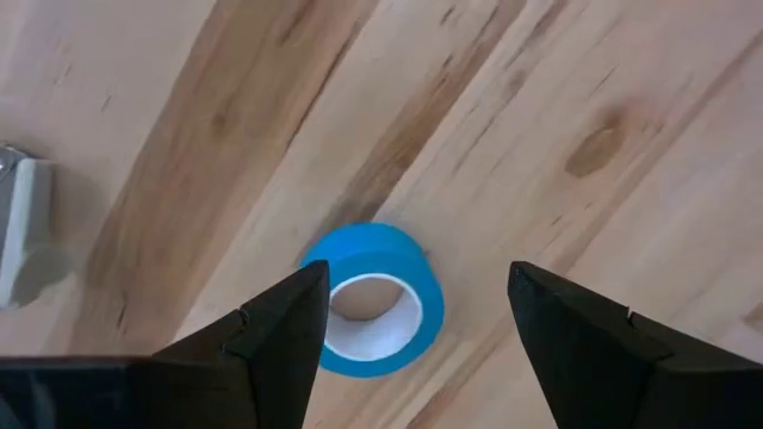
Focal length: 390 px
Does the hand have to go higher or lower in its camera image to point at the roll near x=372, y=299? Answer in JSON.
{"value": "down"}

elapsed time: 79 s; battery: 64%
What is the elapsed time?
The elapsed time is 79 seconds.

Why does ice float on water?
Ice floats because it is less dense than liquid water.

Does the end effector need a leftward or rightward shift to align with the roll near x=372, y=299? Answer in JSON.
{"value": "left"}

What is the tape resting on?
A wooden surface.

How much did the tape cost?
Can't tell from the photo.

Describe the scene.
A roll of blue tape sits on a wooden surface with visible grain and knots. Two black gripper fingers reach in from the bottom, and part of a grey and white object shows at the left edge.

